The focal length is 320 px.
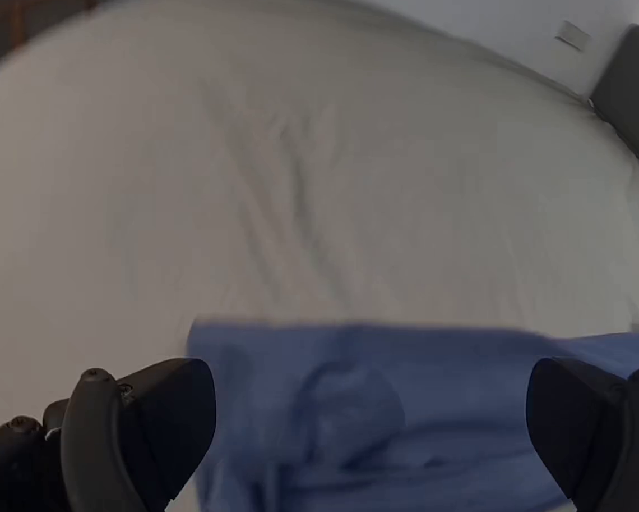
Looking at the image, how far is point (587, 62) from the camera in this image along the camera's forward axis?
3.021ft

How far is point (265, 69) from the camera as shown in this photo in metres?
0.416

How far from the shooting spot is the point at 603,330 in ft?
0.840

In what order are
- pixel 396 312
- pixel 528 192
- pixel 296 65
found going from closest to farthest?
pixel 396 312, pixel 528 192, pixel 296 65

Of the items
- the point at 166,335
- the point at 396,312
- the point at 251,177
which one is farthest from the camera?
the point at 251,177

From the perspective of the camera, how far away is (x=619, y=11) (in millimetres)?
661

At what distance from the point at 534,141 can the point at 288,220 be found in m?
0.511

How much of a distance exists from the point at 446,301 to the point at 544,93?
945 mm

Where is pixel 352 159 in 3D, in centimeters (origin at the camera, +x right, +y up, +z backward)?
(3.5, 10.4, -32.9)

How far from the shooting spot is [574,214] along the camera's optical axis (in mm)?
370

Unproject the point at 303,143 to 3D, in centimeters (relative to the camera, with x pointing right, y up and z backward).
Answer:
(-1.9, 12.0, -32.8)

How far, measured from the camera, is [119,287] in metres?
0.202

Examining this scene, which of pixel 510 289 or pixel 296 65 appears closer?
pixel 510 289

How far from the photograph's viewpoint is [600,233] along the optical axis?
360 mm

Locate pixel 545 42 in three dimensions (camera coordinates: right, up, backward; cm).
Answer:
(96.8, 92.0, -92.3)

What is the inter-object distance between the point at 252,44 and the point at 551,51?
53.41 inches

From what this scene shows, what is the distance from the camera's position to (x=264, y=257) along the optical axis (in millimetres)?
240

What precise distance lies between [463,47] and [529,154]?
0.612 meters

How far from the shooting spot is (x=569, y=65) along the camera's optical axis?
0.967 metres

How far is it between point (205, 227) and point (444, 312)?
20.2 centimetres

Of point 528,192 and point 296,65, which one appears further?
point 296,65

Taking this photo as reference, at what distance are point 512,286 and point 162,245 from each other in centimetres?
31.1

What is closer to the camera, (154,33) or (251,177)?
(251,177)
